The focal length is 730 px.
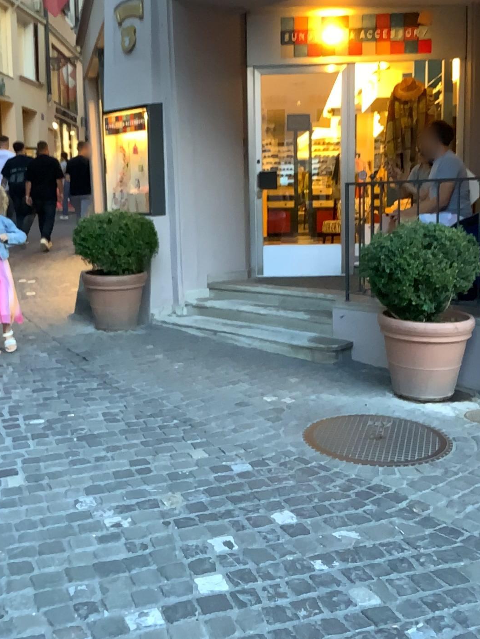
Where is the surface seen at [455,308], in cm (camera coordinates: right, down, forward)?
(136, -7, 462)

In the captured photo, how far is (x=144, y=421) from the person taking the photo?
3902 millimetres

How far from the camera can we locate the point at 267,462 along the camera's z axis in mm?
3375

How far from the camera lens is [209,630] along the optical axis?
7.02 feet

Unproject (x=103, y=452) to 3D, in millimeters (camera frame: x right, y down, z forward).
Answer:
(-641, 620, 3462)

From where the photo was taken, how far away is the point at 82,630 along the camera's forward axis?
2129 mm

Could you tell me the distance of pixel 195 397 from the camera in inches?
171

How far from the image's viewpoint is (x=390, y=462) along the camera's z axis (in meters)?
3.41

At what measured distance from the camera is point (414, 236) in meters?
4.11

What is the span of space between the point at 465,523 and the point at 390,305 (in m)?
1.73

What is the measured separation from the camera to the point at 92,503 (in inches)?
115

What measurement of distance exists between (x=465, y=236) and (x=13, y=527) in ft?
9.47

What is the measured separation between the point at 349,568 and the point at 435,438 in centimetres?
138

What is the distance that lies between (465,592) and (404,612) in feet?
0.82

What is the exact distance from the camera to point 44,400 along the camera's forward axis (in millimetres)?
4197

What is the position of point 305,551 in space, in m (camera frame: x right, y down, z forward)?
(0.22, 0.80, 2.58)
